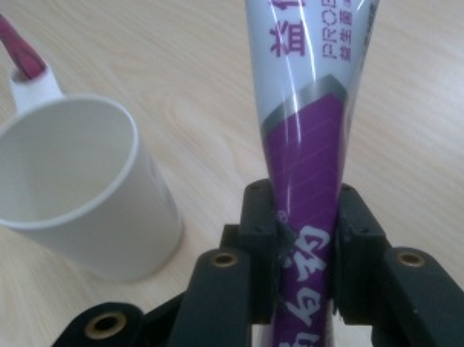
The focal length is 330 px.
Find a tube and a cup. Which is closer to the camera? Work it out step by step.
Tube: at (302, 153), depth ≈ 7.8 cm
Cup: at (72, 190), depth ≈ 21.0 cm
Compare the depths: 7.8 < 21.0
Answer: tube
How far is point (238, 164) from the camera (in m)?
0.268
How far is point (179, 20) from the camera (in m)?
0.377
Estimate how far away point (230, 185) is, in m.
0.257
